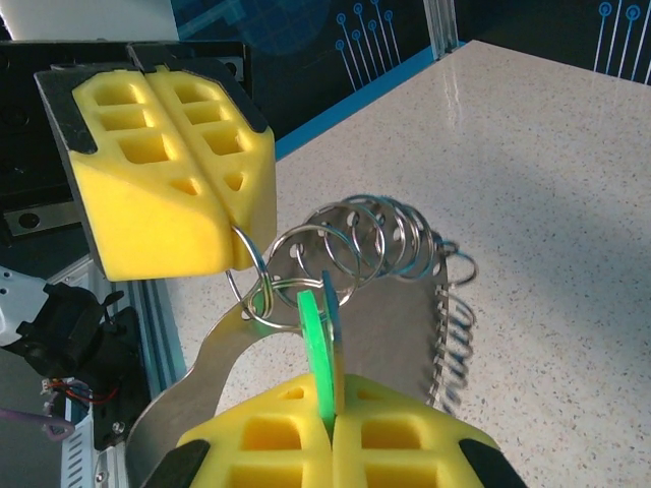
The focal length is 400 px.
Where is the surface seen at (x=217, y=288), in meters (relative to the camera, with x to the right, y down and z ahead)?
(-0.155, 0.057, 0.561)

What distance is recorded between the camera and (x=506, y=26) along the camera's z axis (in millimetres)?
676

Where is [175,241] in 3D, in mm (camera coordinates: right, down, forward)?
(-34, -1, 89)

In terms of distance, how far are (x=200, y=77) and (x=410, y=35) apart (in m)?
0.793

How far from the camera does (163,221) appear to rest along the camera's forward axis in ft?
0.285

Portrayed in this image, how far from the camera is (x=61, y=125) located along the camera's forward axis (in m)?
0.090

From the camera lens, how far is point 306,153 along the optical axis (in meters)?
0.705

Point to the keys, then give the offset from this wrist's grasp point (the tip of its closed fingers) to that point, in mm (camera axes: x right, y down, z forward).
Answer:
[322, 341], offset (-2, -18, -23)

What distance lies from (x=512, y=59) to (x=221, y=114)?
714 mm

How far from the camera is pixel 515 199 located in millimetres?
479

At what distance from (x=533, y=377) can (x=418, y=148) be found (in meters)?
0.372

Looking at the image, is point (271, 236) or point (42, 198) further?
point (42, 198)

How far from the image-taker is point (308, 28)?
69.7 cm

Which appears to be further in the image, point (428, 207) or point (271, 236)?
point (428, 207)

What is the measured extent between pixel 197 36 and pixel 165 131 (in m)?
0.636

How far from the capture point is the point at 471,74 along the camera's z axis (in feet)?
2.243

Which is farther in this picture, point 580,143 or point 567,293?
point 580,143

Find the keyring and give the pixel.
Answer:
(392,249)

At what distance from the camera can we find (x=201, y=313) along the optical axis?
0.540m
